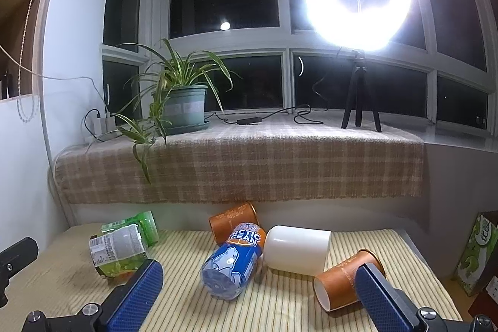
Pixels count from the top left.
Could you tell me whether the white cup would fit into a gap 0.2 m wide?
Yes
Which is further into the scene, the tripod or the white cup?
The tripod
